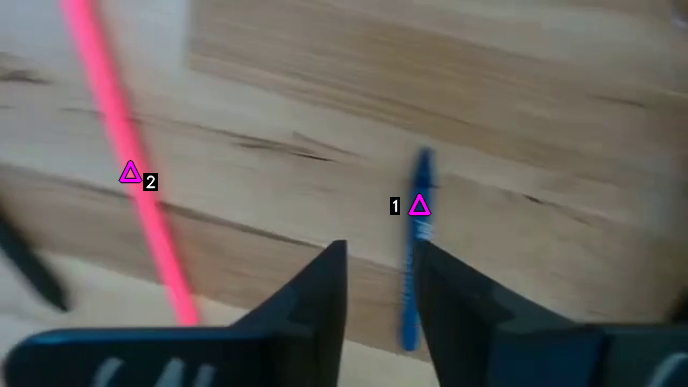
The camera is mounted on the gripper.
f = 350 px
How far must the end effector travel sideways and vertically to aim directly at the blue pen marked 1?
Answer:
right by 1.6 cm / up by 0.5 cm
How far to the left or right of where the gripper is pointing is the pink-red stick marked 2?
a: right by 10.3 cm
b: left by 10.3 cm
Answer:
b
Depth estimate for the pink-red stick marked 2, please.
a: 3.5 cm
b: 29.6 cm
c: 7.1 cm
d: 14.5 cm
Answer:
d
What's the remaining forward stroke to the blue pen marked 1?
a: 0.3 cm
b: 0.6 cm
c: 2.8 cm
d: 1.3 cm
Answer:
c
